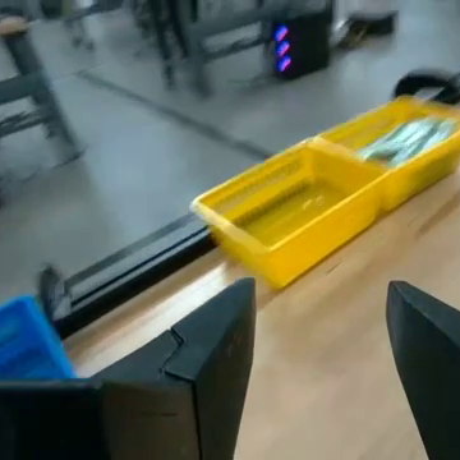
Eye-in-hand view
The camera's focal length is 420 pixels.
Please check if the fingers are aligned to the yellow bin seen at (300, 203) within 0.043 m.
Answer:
Nope
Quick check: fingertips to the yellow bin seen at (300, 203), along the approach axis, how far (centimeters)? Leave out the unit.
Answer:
34.0
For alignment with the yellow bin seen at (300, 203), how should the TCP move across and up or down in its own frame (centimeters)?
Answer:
right: 0.3, down: 6.8
